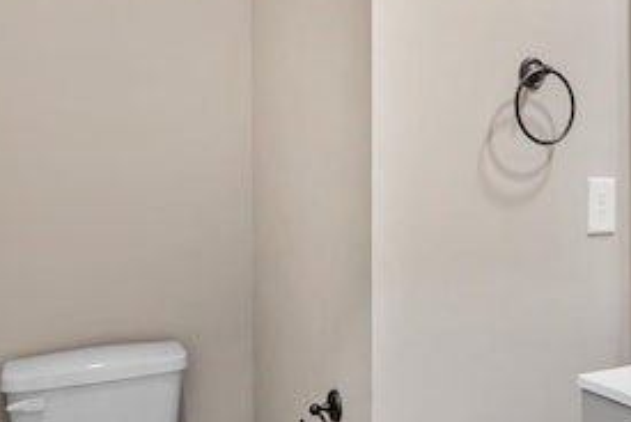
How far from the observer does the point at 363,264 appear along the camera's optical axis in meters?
1.42

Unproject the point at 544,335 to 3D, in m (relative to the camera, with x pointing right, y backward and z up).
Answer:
(0.53, -1.55, -0.29)

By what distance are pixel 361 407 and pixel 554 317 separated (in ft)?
1.62

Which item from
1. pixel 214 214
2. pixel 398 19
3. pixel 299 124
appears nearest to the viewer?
pixel 398 19

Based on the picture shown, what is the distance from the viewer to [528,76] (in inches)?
58.5

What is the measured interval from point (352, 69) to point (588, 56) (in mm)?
582

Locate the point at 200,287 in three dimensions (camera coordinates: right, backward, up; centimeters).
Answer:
(-33, -218, -23)

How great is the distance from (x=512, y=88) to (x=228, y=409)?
134 centimetres

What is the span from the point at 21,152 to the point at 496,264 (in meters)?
1.31

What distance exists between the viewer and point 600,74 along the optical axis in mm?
1585

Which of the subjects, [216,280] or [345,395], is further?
[216,280]

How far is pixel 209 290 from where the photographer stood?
2186 millimetres

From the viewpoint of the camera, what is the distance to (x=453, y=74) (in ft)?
4.72

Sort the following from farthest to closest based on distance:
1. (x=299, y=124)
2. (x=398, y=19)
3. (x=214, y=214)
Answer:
(x=214, y=214), (x=299, y=124), (x=398, y=19)

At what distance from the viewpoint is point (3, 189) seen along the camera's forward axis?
2.00 meters

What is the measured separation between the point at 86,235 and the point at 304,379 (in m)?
0.75

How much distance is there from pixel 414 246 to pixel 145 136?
39.7 inches

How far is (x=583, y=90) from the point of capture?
1566 mm

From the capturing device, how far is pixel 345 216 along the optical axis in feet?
4.96

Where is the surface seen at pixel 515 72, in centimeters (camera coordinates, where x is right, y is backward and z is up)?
(45, -149, 31)

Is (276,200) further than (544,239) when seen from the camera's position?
Yes

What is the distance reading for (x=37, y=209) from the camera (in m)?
2.03

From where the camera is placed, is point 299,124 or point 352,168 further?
point 299,124
